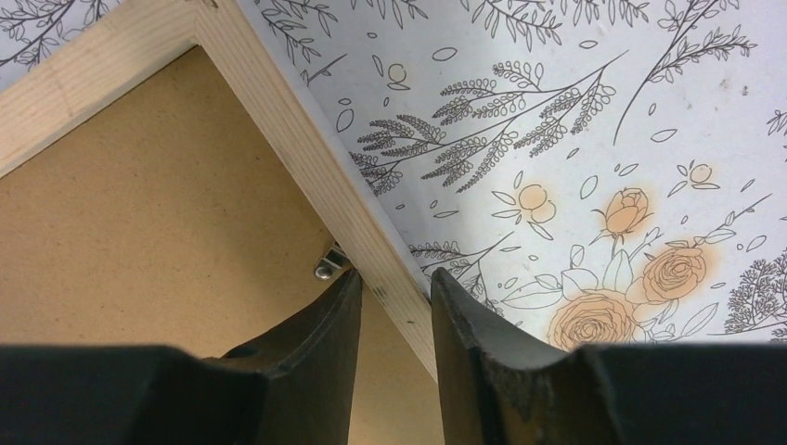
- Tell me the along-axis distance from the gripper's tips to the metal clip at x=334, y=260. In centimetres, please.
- approximately 0.5 cm
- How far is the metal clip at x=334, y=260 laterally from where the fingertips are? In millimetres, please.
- left by 23 mm
